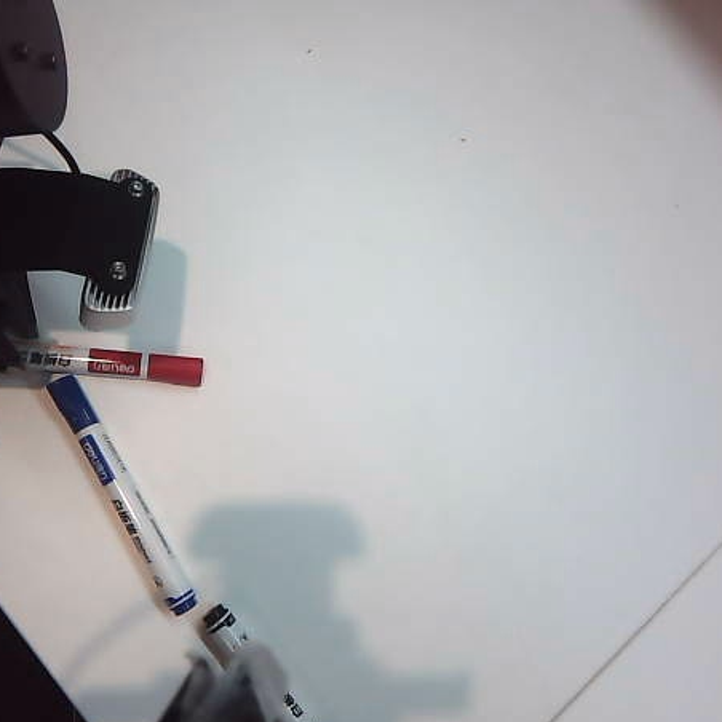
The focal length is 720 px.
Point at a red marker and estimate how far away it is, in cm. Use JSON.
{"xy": [47, 358], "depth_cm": 40.4}
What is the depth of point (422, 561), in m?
0.430
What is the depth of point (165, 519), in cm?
40.7
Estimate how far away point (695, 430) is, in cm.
47.8
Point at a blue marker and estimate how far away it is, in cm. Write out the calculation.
Pixel: (67, 395)
Endpoints: (59, 379), (188, 611)
Span in the image = √((188 - 59)² + (611 - 379)²) = 265 px
Actual span ≈ 14.3 cm
Distance from the camera = focal length · actual span / span in the image = 720 · 14.3 / 265 = 38.9 cm
